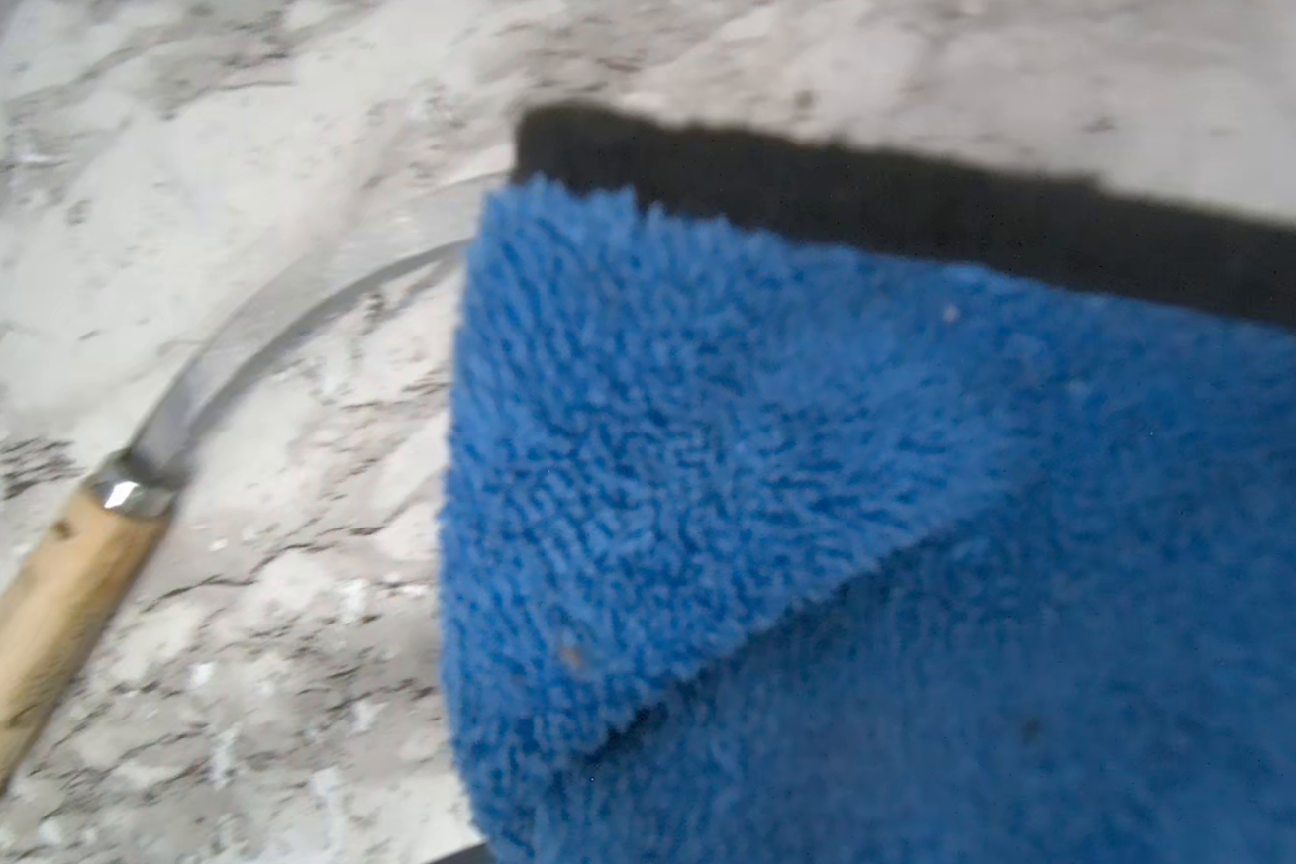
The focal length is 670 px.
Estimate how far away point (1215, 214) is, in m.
0.120
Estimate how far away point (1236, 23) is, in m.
0.122
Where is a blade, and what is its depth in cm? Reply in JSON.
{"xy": [413, 234], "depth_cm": 15.8}
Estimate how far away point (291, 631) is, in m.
0.167
